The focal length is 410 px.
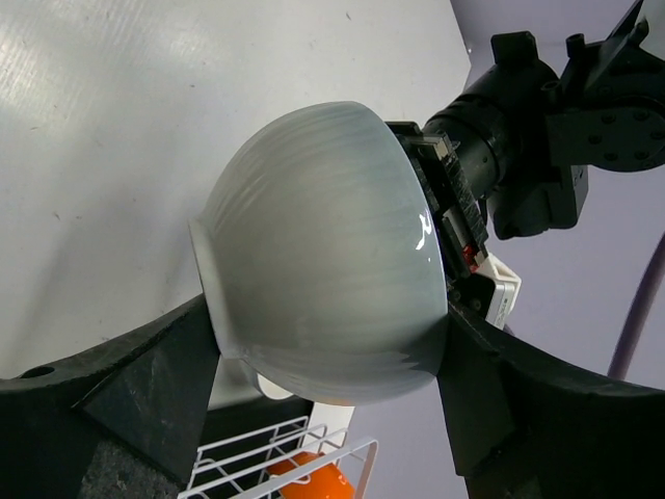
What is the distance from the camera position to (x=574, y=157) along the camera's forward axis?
0.231m

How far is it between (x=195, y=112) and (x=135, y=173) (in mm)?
75

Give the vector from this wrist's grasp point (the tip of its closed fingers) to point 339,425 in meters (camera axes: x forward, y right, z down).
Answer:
(0.562, 0.003, 0.293)

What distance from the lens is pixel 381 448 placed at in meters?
0.708

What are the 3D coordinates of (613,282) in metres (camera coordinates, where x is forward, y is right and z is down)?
(0.611, 0.413, 0.053)

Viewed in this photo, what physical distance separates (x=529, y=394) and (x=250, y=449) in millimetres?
423

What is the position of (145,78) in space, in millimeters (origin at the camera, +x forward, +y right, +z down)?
(310, -149, -129)

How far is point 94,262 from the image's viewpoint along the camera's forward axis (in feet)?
1.012

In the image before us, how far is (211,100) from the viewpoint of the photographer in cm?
36.0

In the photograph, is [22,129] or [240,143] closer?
[22,129]

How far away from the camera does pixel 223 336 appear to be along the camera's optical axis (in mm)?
127

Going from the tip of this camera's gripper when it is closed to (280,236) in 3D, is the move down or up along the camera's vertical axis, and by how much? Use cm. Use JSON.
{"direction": "up", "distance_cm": 2.2}

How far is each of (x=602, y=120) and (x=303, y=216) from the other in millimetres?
178

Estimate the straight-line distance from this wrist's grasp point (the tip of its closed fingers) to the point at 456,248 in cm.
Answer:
11.2

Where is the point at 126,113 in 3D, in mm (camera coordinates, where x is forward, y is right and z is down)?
(304, -161, -100)

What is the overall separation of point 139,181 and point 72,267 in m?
0.081

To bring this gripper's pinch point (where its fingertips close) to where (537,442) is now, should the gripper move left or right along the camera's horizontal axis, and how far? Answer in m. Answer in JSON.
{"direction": "right", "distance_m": 0.037}

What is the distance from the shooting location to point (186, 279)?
15.02 inches

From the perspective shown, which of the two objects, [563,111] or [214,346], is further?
[563,111]

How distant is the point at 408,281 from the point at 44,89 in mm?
277

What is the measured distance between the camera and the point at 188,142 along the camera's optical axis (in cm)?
35.1

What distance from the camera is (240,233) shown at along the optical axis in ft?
0.413

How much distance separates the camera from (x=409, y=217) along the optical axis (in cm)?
11.9

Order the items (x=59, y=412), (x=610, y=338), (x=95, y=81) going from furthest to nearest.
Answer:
(x=610, y=338) → (x=95, y=81) → (x=59, y=412)

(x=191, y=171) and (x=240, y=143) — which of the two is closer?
(x=191, y=171)

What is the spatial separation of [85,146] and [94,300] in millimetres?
118

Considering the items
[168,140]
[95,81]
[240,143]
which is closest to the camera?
[95,81]
